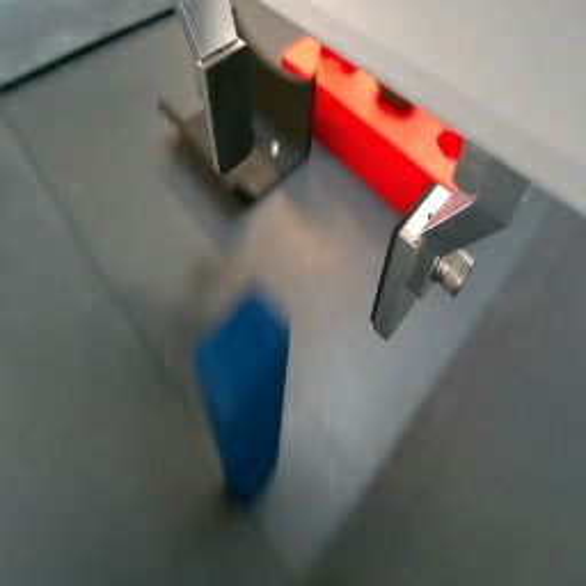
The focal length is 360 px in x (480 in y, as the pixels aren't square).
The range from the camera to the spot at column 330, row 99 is 36.2 centimetres.
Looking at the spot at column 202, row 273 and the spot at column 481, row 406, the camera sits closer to the spot at column 481, row 406.
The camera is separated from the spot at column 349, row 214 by 35.8 centimetres.
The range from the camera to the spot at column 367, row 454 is 26.0 centimetres.
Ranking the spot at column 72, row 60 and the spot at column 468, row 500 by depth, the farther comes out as the spot at column 72, row 60.
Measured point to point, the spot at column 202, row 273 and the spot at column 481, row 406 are 23.3 centimetres apart.
